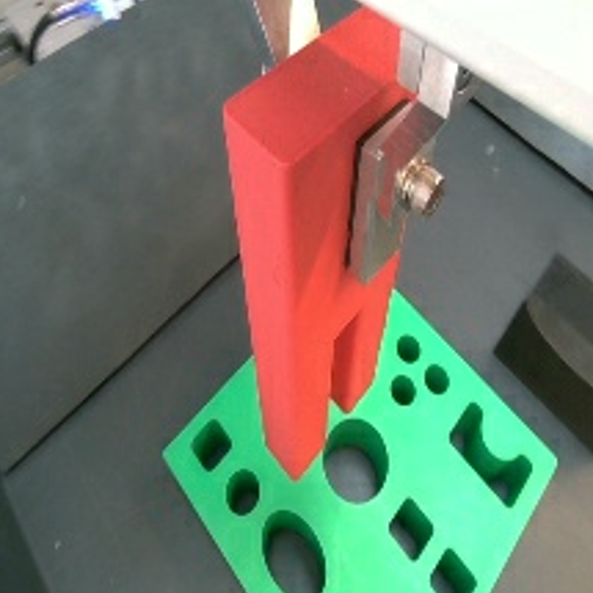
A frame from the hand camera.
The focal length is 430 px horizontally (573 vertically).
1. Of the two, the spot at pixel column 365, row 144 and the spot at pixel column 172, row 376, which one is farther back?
spot at pixel column 172, row 376
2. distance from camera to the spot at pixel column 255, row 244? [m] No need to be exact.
0.14
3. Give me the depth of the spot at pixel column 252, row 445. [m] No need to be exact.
0.35
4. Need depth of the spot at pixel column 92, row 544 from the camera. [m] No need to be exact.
0.36
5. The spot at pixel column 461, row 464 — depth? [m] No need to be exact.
0.34
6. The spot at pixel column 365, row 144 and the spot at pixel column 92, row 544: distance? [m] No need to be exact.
0.36
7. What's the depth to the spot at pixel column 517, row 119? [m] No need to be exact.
0.57
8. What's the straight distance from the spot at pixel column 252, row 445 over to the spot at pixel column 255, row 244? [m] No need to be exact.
0.24
